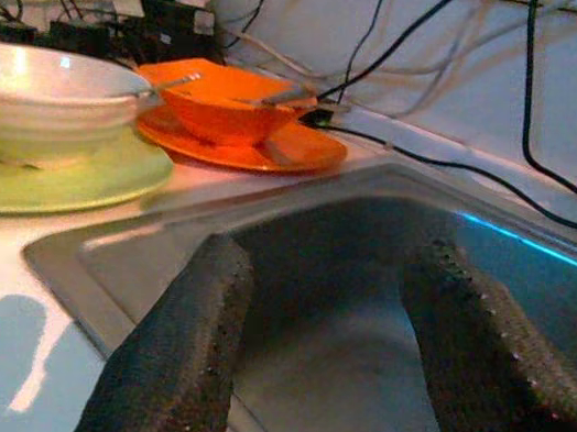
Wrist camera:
Give the 3D distance separating the surface at (189, 97) and the surface at (20, 290). (Unit: centimeters) Number only. Answer: 23.4
What's the distance from my viewpoint to the surface at (262, 65), in centimeters? Number only. Answer: 73.0
Distance of the surface at (20, 290) from the lens, in centimeters? Number only. Answer: 22.5
How far does the surface at (189, 97) lie from the point of view of this shot, in centimeters? Number only. Answer: 40.2
What's nearer the camera in this picture, the surface at (487, 318) or the surface at (0, 430)? Answer: surface at (487, 318)
